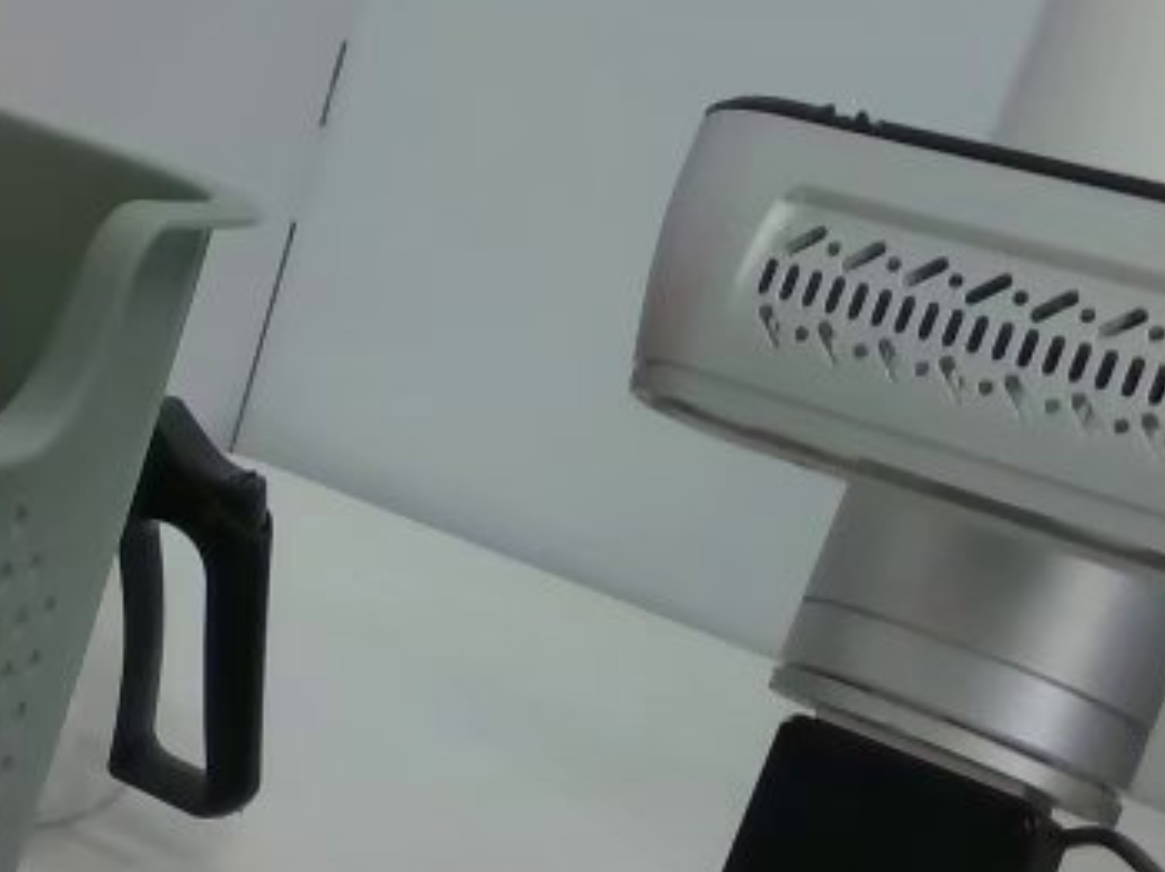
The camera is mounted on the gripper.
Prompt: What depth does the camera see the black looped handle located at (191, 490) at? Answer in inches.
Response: It's about 19.9 in away.

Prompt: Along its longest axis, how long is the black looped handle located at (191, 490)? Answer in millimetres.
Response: Best guess, 100 mm.

